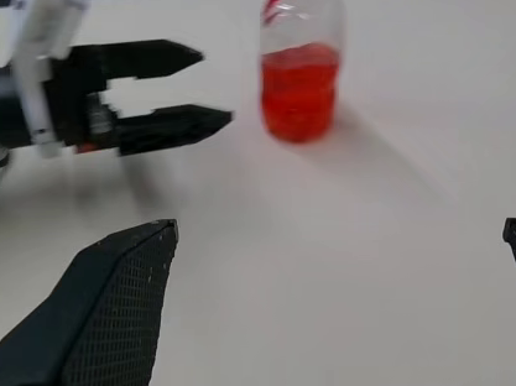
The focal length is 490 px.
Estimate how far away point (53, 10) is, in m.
0.250
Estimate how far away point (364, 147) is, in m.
0.416
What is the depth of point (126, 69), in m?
0.323
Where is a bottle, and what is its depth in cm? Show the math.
Pixel: (302, 40)
Endpoints: (260, 36), (343, 36)
Size in pixels = 343 - 260 = 83 px
Actual size ≈ 6.5 cm
Distance from the camera = focal length * actual size / size in pixels = 490 * 6.5 / 83 = 38.4 cm
